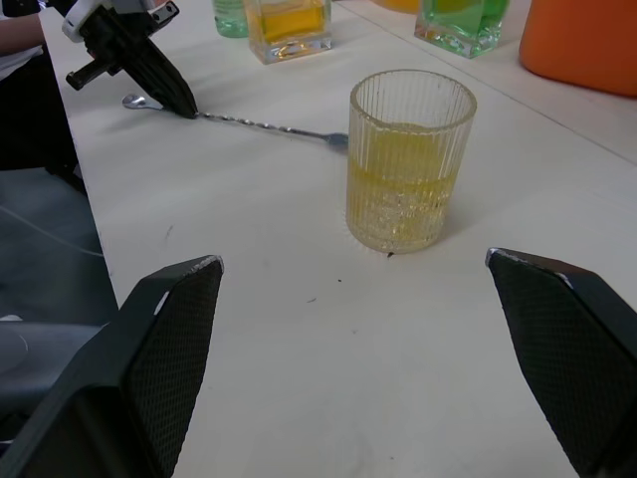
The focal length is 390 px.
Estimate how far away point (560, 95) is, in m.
0.388
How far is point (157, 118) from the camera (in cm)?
36.7
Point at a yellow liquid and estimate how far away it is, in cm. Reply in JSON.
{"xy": [399, 188], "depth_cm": 23.0}
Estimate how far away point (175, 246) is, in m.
0.258
